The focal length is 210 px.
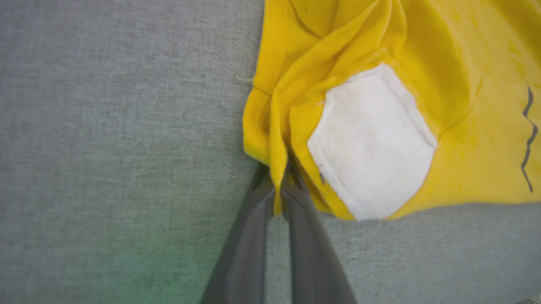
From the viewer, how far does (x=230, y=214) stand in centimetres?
9.1

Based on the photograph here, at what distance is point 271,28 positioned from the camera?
10.0 centimetres

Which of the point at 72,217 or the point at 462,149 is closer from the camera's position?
the point at 72,217

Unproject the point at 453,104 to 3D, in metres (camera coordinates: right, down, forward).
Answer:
(0.100, -0.022, 0.109)

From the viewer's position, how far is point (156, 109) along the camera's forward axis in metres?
0.088

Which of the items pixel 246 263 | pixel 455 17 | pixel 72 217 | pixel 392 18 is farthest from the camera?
pixel 455 17

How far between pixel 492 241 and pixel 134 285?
0.207 metres

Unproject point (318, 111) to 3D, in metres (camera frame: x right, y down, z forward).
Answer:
(0.021, -0.015, 0.089)

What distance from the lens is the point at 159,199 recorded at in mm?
86

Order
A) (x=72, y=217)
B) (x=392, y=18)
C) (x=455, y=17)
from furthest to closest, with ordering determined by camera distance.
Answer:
(x=455, y=17) → (x=392, y=18) → (x=72, y=217)

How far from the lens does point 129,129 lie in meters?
0.085

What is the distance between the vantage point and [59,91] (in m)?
0.081

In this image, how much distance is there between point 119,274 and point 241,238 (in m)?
0.061

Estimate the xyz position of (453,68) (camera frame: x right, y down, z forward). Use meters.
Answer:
(0.097, -0.040, 0.105)

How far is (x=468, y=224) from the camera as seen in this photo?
0.121 meters

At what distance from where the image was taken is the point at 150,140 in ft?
0.284

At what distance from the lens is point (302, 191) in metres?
0.079

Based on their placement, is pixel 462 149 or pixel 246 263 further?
pixel 462 149

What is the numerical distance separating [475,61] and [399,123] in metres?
0.083

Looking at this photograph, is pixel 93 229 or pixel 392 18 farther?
pixel 392 18

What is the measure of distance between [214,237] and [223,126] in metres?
0.049

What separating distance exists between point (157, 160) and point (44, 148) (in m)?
0.043

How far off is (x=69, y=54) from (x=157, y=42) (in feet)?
0.119
